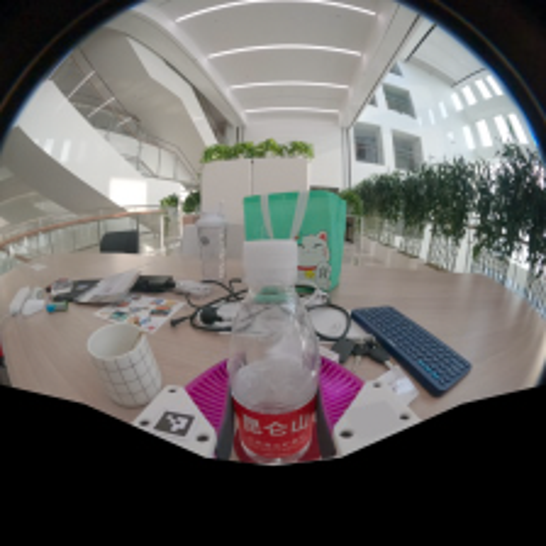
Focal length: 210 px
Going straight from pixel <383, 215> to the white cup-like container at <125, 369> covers 4.260 meters.
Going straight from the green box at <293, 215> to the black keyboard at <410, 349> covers 0.383 meters.
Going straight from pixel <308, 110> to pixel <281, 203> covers 7.639 meters.
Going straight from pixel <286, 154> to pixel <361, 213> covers 1.323 meters.
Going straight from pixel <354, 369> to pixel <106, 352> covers 0.335 meters.
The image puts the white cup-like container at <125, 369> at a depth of 0.156 meters.
